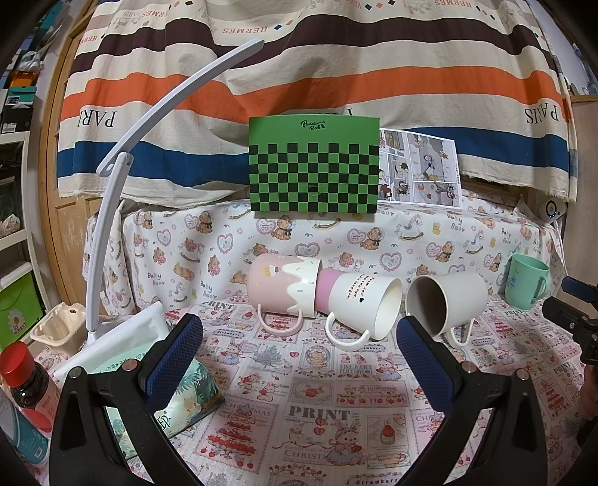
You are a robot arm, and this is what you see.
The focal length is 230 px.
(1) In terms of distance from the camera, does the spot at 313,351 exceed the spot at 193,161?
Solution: no
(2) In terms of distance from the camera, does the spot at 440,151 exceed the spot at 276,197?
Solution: yes
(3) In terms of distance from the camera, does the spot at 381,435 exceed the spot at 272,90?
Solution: no
